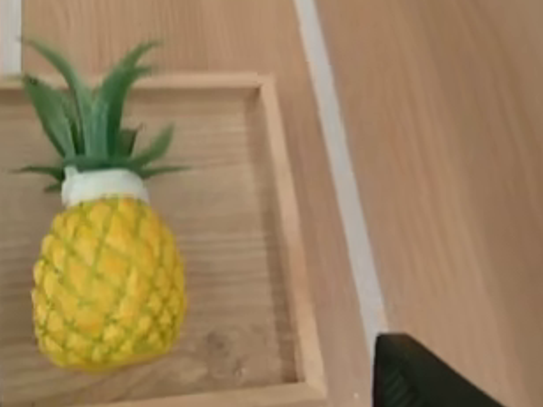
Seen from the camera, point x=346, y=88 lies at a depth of 0.532 meters.
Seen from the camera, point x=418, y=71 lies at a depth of 0.557 meters.
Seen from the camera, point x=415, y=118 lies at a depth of 0.531 meters.
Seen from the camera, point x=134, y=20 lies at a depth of 0.495 meters.
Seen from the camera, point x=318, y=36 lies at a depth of 0.534 meters.
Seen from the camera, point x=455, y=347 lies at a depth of 0.414 meters.
